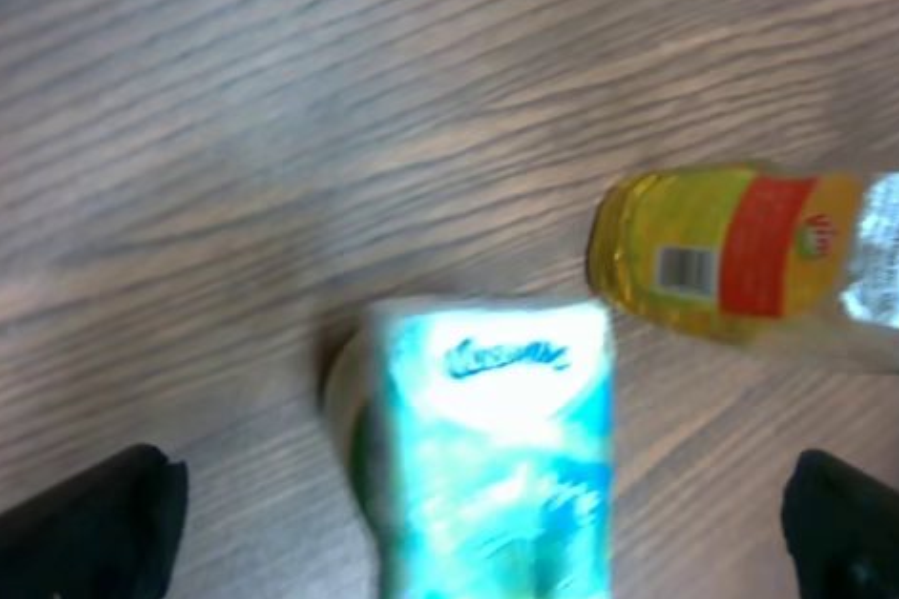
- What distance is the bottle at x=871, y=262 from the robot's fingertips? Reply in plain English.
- The distance separating the bottle at x=871, y=262 from the fingertips is 11.2 centimetres.
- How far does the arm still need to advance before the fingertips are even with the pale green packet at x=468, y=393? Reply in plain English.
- Along the gripper's pointing direction, the pale green packet at x=468, y=393 lies ahead of the fingertips by 3.0 centimetres.
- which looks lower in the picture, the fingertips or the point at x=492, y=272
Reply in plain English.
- In the picture, the fingertips appear lower than the point at x=492, y=272.
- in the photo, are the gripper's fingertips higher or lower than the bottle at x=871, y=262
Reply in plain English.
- In the photo, the gripper's fingertips appear lower than the bottle at x=871, y=262.
